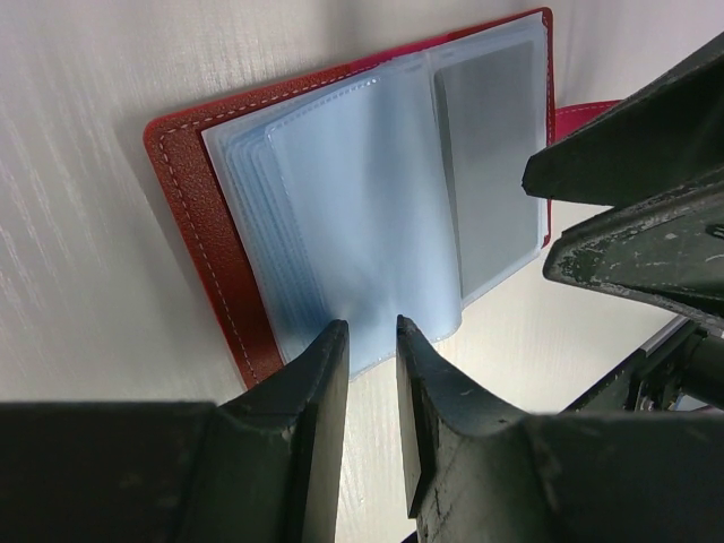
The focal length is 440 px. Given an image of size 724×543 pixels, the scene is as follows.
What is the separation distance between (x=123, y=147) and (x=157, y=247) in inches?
0.98

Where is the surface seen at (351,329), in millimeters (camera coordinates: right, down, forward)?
(-6, 20, 152)

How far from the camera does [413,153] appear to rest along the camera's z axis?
0.462 ft

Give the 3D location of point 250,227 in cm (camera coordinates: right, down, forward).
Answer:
(-3.2, -1.2, 12.1)

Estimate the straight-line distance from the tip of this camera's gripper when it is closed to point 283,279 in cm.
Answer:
3.5

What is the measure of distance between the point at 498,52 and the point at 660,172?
2.65 inches

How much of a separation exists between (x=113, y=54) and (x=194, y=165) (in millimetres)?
28

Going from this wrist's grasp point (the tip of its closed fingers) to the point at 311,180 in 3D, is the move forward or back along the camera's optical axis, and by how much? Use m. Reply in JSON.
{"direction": "back", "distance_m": 0.024}

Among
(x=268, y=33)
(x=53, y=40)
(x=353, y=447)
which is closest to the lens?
(x=53, y=40)

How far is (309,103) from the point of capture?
11.7 cm

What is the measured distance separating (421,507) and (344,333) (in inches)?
2.66

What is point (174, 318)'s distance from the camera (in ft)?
0.393

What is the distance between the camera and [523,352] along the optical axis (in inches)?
9.67

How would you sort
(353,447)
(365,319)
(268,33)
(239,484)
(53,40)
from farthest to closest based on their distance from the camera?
1. (353,447)
2. (365,319)
3. (268,33)
4. (53,40)
5. (239,484)

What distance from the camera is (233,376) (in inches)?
5.39

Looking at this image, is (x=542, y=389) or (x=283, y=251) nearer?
(x=283, y=251)

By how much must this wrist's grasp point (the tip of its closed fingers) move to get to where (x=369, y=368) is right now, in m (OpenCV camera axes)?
(0.000, 0.017, 0.017)

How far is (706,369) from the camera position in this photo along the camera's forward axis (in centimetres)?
38.9

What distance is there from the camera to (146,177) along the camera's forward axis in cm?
10.5

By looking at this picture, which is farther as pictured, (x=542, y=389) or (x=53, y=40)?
(x=542, y=389)

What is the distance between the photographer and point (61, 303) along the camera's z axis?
0.102 metres

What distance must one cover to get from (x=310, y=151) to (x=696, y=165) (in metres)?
0.117

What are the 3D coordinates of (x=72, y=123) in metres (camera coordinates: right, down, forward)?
(-0.063, -0.032, 0.093)

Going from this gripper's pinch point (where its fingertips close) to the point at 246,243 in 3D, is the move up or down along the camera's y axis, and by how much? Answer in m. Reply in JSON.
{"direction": "up", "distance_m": 0.027}

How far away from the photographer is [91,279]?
0.343ft

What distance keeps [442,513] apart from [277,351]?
9.0 cm

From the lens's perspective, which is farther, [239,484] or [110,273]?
[110,273]
